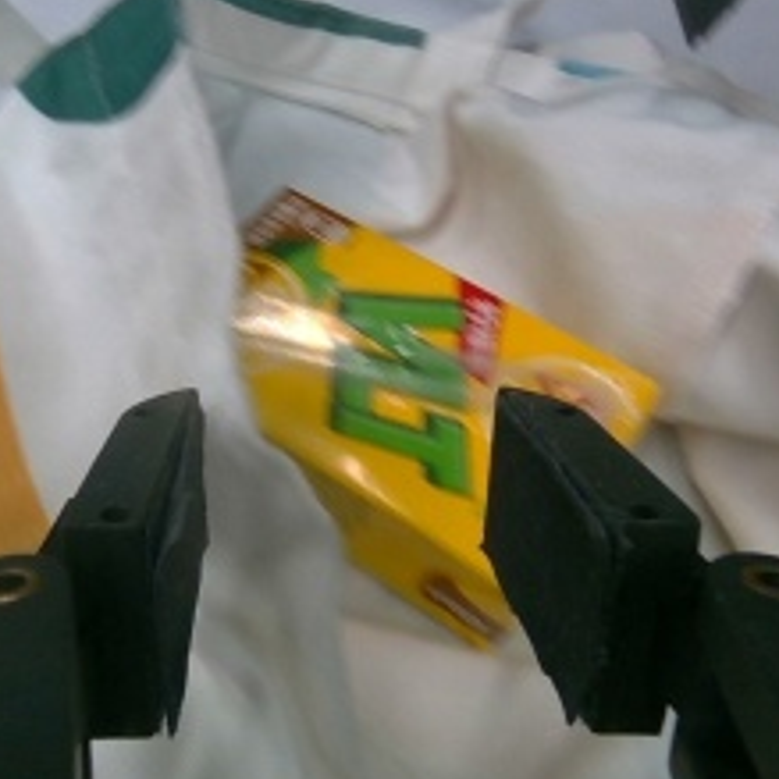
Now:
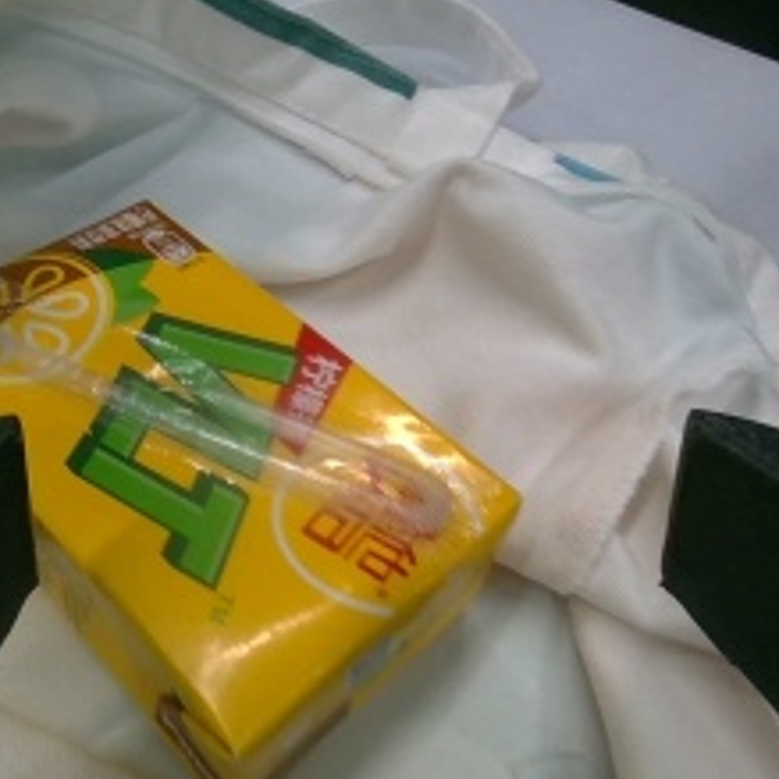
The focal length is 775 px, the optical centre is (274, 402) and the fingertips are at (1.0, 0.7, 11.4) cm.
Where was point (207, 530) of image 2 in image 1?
[445, 456]
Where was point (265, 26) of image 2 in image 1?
[288, 17]
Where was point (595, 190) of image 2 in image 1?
[585, 88]
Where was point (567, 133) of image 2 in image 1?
[577, 27]
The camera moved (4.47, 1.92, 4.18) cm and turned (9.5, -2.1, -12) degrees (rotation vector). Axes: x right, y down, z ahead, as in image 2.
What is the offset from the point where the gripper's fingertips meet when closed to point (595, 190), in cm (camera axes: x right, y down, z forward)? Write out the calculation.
In image 1: (585, 88)
Lens distortion: small
Corrected for the turn = (585, 88) rotated by (-9.5, 2.1, 12) degrees = (648, 296)
Disparity in y = 296 - 190 = 106 px
Pixels from centre = 296 - 402 = -106 px
Depth = (focal length × move down - pixels from centre × move ahead) / disparity = (775 × 1.92 - (-106) × 4.18) / 106 = (1488 - (-443.08)) / 106 = 1931.08 / 106 = 18.2 cm
Right of the camera = (x - centre x) × depth / focal length = (595 - 274) × 18.2 / 775 = 7.5 cm
Down from the camera = (y - centre y) × depth / focal length = (190 - 402) × 18.2 / 775 = -5.0 cm
From the fingertips = (right, down, depth) - fingertips = (7.5, -5.0, 18.2) - (1.0, 0.7, 11.4) = (6.5, -5.7, 6.8) cm
Would the fingertips close on that exact spot? no
